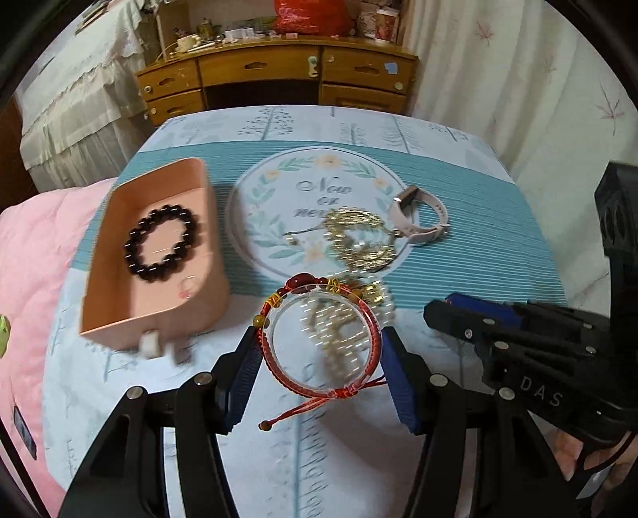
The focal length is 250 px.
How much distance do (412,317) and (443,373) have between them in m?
0.055

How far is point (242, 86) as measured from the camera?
2.461ft

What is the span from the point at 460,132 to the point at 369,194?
31.8 centimetres

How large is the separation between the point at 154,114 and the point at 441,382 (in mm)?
1357

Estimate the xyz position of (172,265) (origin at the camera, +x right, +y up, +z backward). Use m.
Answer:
(-0.132, 0.004, -0.197)

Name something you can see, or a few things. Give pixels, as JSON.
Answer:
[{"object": "red bracelet", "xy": [319, 343]}]

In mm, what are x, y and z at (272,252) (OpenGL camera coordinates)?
(-40, 16, -217)

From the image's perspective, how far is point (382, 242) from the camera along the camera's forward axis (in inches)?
8.83

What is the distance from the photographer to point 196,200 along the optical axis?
24.5 cm

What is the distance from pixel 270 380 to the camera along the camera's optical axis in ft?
0.537

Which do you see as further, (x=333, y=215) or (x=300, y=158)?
(x=300, y=158)

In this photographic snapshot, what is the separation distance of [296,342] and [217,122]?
0.386 m

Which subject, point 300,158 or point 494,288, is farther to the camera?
point 300,158

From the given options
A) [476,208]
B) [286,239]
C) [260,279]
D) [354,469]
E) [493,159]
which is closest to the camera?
[354,469]

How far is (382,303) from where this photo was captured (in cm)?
19.3

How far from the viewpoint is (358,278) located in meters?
0.205

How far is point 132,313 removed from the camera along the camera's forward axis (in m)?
0.179

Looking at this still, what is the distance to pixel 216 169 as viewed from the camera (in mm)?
274
